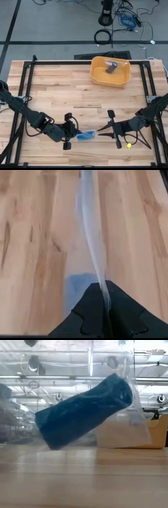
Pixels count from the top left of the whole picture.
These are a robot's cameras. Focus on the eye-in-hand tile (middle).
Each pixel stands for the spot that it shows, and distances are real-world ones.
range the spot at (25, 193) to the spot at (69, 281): 21.7 cm
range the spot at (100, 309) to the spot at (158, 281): 27.3 cm
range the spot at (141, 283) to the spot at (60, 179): 27.9 cm
